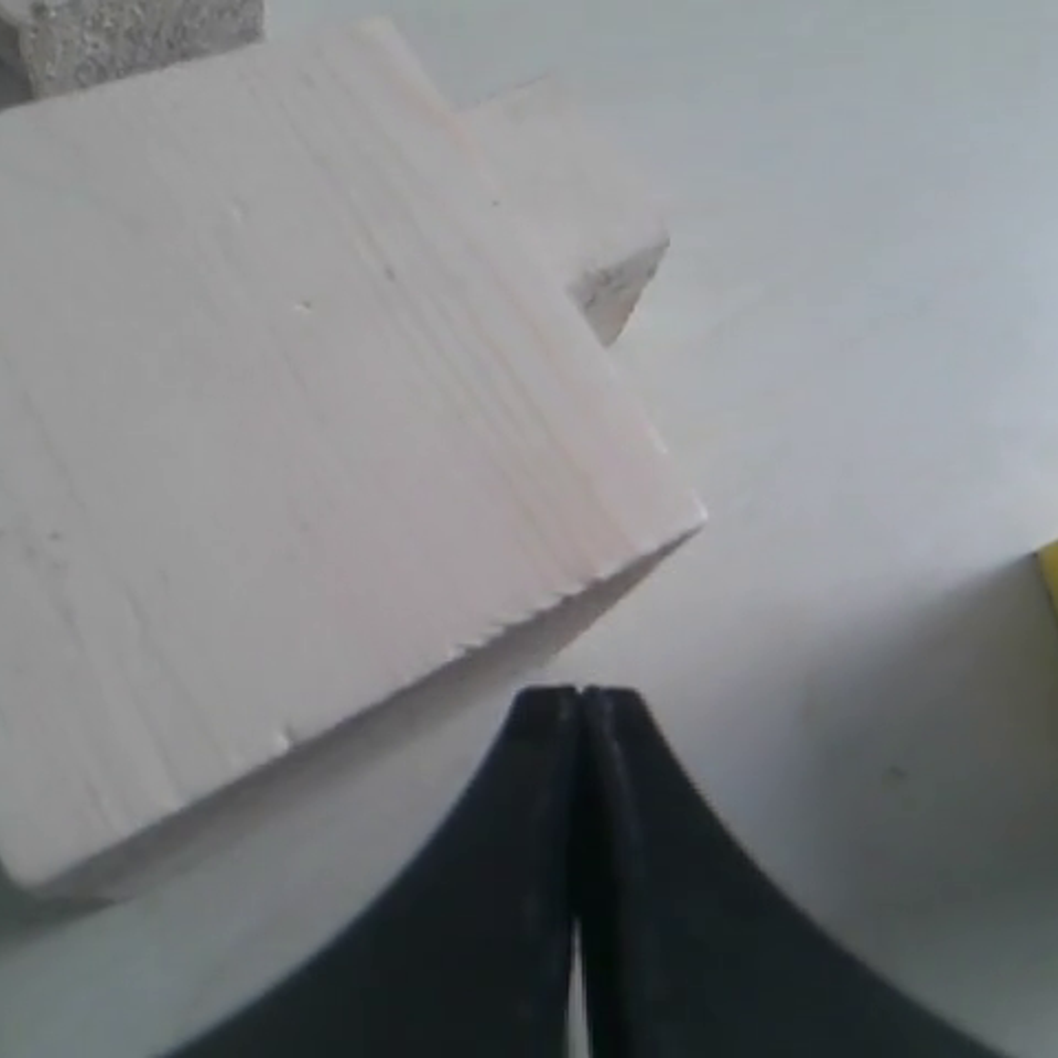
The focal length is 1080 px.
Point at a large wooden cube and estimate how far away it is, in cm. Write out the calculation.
Position in the image: (254, 422)
Endpoints: (31, 106), (365, 710)
Apparent size = √((365 - 31)² + (710 - 106)²) = 690 px
Physical size ≈ 7.8 cm
Depth = focal length · physical size / apparent size = 1080 · 7.8 / 690 = 12.2 cm
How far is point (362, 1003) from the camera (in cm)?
6.2
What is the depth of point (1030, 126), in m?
0.277
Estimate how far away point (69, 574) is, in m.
0.106
